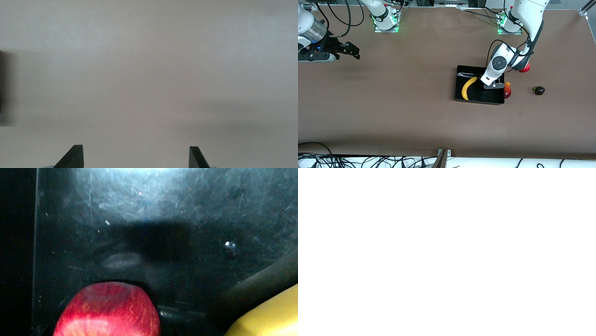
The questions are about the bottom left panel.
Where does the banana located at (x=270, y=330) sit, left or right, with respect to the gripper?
Right, as far as I can tell.
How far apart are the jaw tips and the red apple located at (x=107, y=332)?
Close to 5.0 cm.
